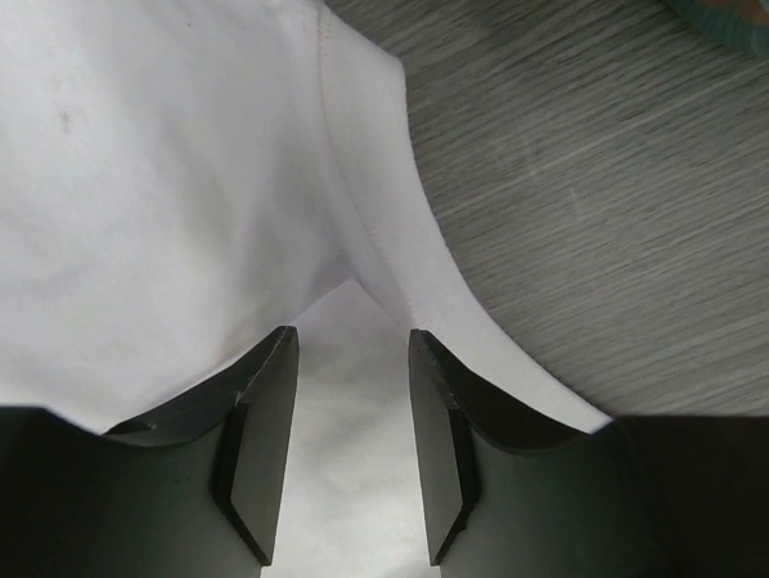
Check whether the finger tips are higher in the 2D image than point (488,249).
no
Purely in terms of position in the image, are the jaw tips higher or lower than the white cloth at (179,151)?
lower
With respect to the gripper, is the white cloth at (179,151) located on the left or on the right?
left
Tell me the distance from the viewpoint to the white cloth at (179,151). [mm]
155mm
